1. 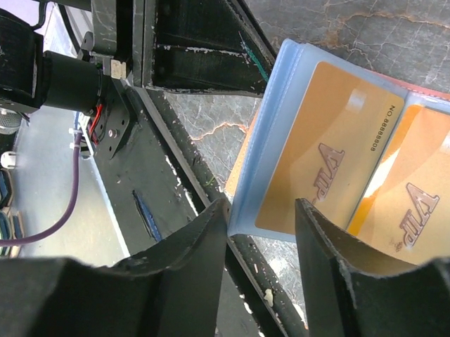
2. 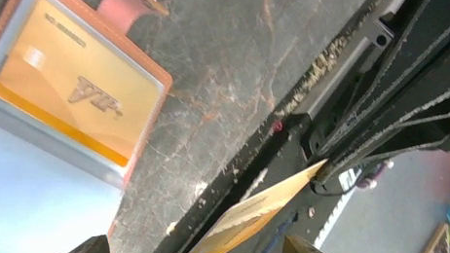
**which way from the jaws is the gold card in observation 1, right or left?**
right

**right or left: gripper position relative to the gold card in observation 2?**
right

